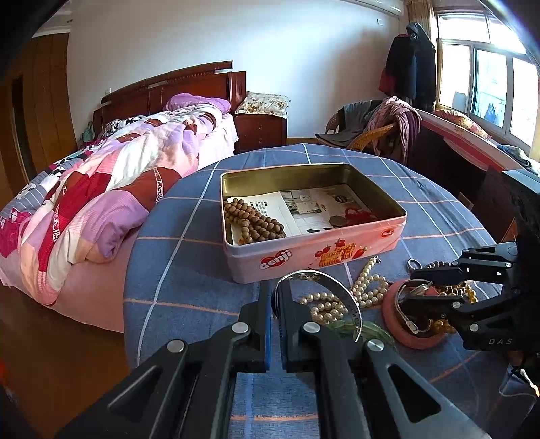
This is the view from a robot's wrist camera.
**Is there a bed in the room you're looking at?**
Yes, on the left.

**Please tell me the depth of the surface at <318, 86> as seen from the camera. [inches]**
74.4

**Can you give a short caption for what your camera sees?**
Robot gripper reaching over beads and bangles in a bedroom

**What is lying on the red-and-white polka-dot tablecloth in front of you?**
The cloth is actually blue with pale lines; a box and jewellery are on it.

